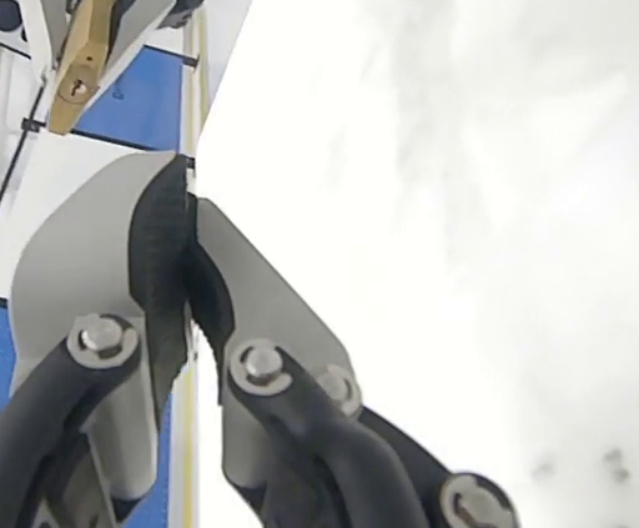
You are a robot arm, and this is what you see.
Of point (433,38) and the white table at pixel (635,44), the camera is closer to the white table at pixel (635,44).
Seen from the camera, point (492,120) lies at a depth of 27 cm.
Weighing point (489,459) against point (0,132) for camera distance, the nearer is point (489,459).
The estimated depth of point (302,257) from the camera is 42 cm.
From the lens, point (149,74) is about 433 cm away.
